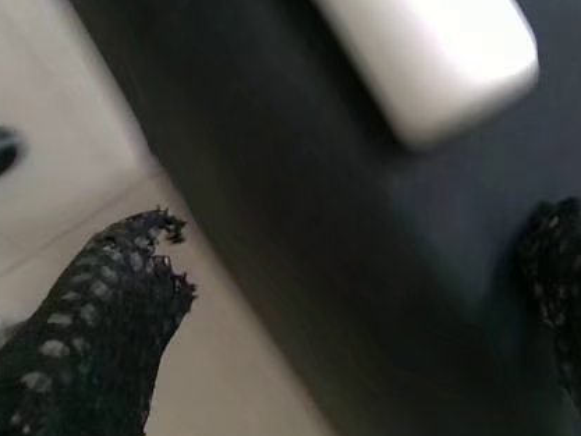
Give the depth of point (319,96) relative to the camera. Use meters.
0.097 m
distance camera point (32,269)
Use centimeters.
68.0 cm
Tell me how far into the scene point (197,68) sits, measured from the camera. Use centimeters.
10.2 cm
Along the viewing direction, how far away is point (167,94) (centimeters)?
11.0 cm
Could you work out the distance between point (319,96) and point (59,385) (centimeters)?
6.1 cm
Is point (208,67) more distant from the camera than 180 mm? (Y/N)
N
